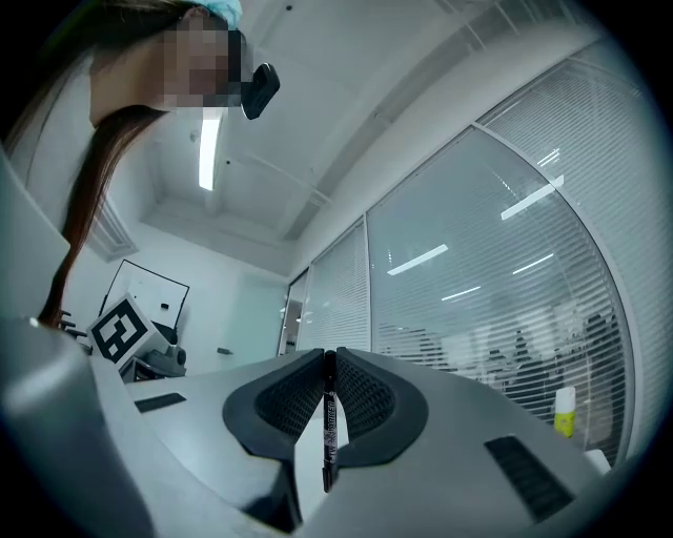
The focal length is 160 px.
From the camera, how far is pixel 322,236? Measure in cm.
209.4
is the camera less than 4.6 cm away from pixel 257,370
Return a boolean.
False
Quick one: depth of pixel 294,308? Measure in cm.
266.4
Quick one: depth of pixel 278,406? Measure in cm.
6.1
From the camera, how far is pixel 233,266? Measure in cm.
239.8
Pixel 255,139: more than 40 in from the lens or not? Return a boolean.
True
